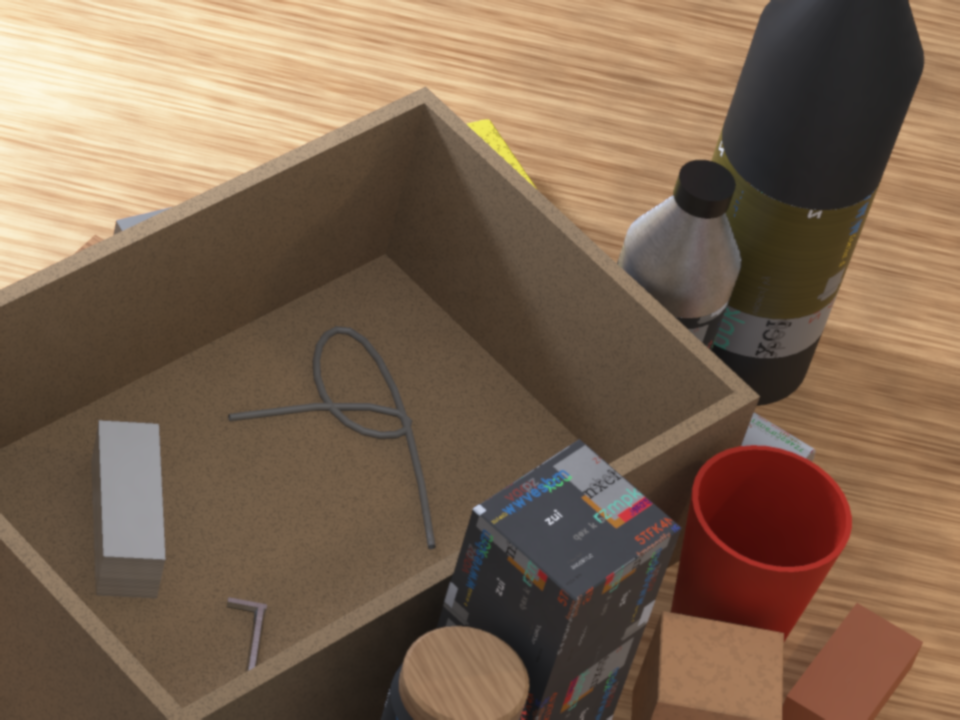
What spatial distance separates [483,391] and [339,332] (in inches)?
3.32

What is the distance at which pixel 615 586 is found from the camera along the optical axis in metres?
1.747

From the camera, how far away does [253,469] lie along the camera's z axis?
1998mm

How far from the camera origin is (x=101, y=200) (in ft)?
6.929

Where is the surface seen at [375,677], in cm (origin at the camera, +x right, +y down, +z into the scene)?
(-5.0, 15.2, 184.1)

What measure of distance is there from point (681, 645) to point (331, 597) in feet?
0.610

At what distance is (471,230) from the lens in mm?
2053

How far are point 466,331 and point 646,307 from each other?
15.7 cm

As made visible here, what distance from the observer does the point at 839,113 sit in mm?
1940

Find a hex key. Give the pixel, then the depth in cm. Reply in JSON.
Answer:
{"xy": [256, 627], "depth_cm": 192.1}

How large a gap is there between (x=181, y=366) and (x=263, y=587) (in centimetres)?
15.2

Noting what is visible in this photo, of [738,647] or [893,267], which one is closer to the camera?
[738,647]

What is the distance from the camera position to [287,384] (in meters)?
2.043

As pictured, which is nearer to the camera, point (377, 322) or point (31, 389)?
point (31, 389)

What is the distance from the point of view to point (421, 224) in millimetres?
2086

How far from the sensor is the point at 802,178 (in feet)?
6.480

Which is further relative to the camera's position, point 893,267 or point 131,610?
point 893,267

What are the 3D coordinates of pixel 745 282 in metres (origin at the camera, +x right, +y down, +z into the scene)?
(0.141, -0.041, 2.035)
